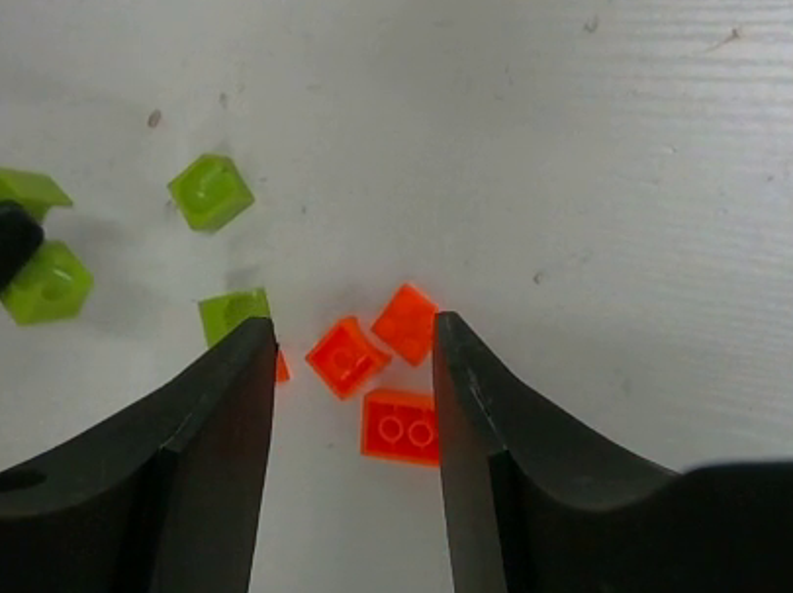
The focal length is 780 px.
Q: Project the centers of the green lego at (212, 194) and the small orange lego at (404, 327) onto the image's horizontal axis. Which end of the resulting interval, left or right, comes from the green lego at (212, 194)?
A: left
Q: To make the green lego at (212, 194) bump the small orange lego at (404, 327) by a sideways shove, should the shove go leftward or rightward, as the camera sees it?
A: rightward
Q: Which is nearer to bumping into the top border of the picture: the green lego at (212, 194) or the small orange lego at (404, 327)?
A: the green lego
